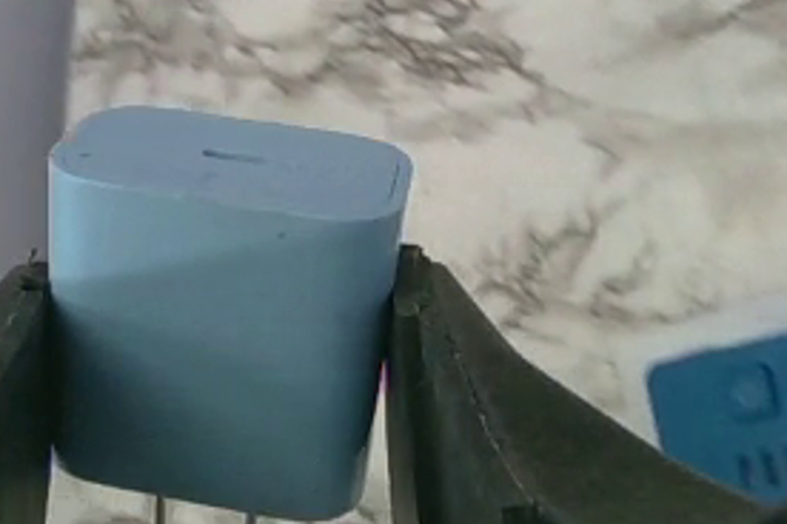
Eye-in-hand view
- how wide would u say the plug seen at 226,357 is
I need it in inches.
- roughly 1.6 inches
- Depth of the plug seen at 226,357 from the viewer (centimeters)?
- roughly 13.2 centimeters
